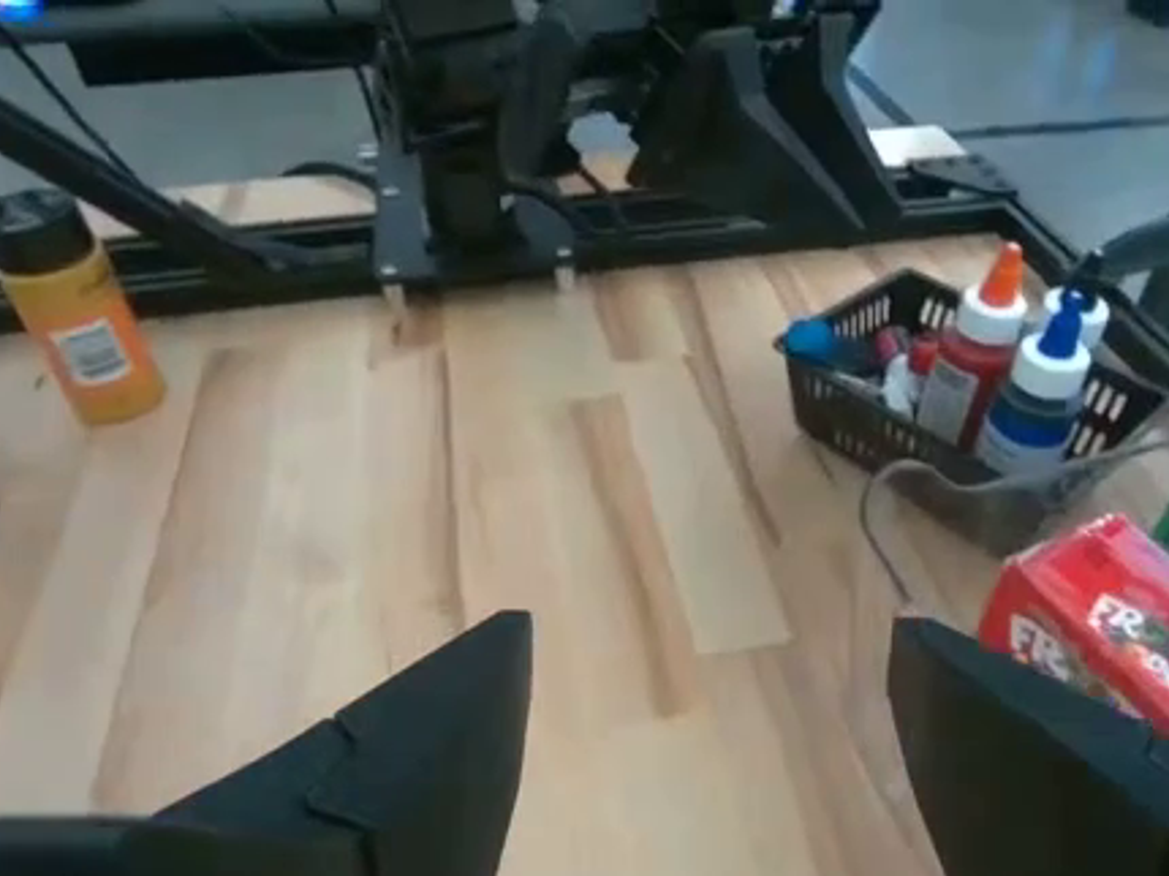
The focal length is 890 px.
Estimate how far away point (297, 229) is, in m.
0.575
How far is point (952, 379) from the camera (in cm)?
39.5
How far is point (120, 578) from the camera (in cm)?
39.3
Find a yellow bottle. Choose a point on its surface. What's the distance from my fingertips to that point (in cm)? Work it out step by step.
Where the fingertips would meet: at (732, 645), depth ≈ 10.9 cm
Yellow bottle: at (44, 248), depth ≈ 40.7 cm
Ahead = object depth − fingertip depth = 40.7 − 10.9 = 29.8 cm
Right of the fingertips ≈ -29.1 cm
Down from the fingertips ≈ -13.3 cm
Total distance = √(ahead² + right² + down²) = √(29.8² + (-29.1)² + (-13.3)²) = 43.7 cm
